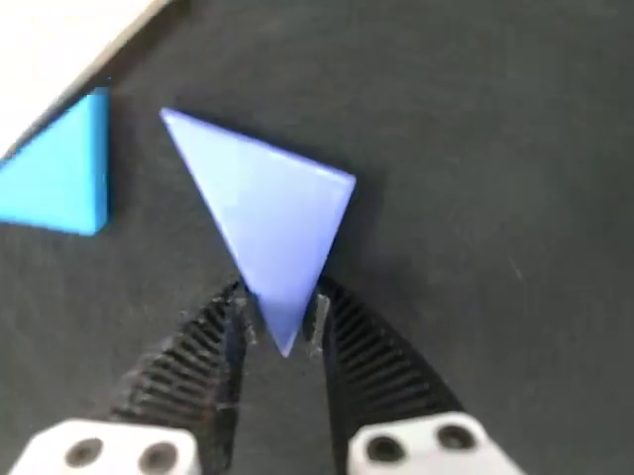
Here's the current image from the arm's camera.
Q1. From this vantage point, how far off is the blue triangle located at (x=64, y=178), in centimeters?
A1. 11.3 cm

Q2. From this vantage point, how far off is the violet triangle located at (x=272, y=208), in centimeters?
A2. 11.2 cm

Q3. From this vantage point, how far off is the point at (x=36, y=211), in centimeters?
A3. 11.6 cm

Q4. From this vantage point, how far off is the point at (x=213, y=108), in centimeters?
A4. 11.1 cm

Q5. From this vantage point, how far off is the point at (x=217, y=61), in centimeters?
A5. 10.7 cm

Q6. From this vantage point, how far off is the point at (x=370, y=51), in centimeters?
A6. 10.5 cm

